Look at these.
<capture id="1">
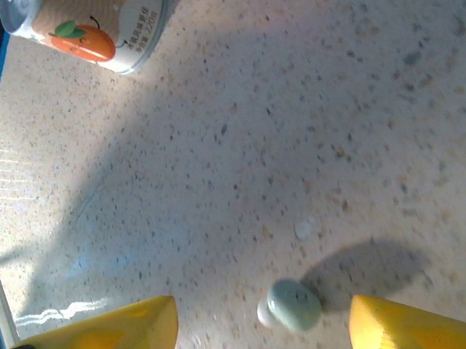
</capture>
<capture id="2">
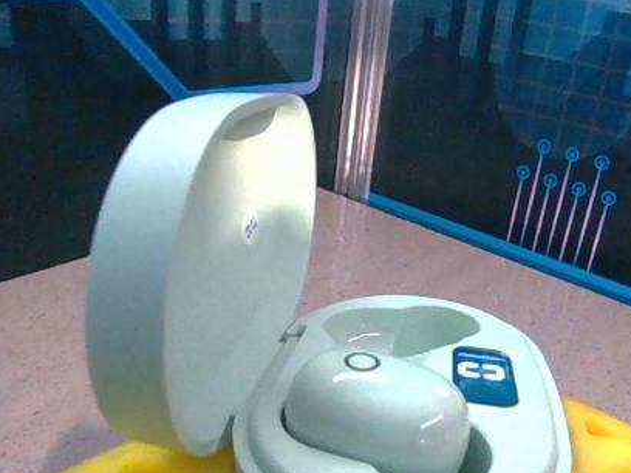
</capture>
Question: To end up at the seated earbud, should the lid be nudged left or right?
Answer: right

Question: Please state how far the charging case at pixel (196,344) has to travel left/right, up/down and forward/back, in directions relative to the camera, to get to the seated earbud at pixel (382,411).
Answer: 2.1 cm to the right, 0.6 cm down, 0.4 cm back

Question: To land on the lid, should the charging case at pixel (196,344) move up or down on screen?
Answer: up

